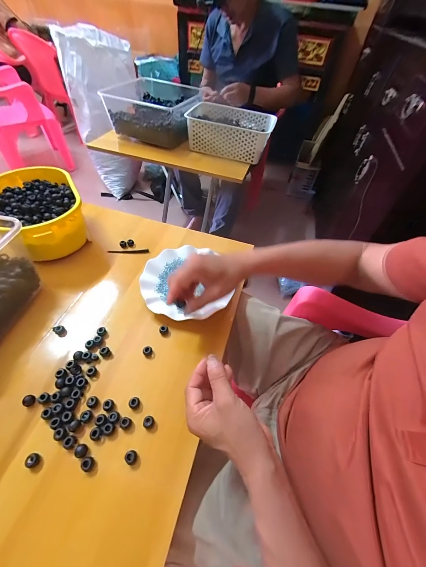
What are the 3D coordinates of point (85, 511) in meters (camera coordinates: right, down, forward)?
(-0.149, 0.266, 0.275)

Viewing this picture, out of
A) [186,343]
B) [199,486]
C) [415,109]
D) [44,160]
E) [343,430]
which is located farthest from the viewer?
[44,160]

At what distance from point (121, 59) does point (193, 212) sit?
0.815 metres

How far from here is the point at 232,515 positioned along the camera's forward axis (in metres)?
0.304

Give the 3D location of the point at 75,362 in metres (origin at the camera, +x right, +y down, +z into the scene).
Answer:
(-0.218, 0.126, 0.376)

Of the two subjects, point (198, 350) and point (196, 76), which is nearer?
point (198, 350)

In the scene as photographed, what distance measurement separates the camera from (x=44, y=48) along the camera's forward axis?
60.44 inches

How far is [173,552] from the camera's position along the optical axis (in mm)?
286

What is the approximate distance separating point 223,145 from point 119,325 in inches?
29.66

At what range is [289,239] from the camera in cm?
164.2

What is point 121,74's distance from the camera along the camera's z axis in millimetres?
1232

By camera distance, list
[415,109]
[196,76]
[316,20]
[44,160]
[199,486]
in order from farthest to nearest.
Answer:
[44,160] > [196,76] > [316,20] > [415,109] > [199,486]

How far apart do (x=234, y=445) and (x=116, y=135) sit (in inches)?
42.91

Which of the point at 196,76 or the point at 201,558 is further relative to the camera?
the point at 196,76

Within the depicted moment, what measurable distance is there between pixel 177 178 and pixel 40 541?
134.1 centimetres

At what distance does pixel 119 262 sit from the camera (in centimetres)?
61.0

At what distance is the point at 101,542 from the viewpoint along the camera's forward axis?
261 millimetres

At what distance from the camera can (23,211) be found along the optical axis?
500 mm

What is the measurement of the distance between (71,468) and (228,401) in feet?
0.732

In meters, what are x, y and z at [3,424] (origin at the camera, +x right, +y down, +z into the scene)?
(-0.289, 0.195, 0.327)

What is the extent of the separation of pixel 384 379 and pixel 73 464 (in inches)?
15.48

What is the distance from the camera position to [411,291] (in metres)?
0.321

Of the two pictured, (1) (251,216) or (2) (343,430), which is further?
(1) (251,216)
